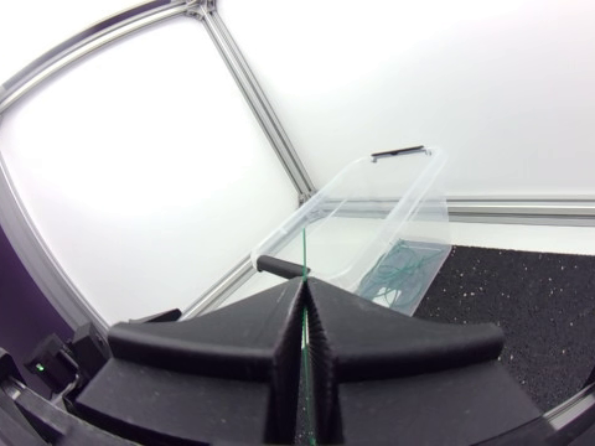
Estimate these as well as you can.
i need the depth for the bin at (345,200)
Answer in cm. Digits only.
48.9
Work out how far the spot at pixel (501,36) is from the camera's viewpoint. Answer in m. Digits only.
0.264
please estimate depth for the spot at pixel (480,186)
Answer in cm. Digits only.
46.5
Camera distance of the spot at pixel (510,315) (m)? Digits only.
0.273
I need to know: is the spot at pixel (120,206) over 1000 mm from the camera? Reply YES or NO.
NO.
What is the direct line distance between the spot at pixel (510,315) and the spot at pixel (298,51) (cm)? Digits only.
65.8
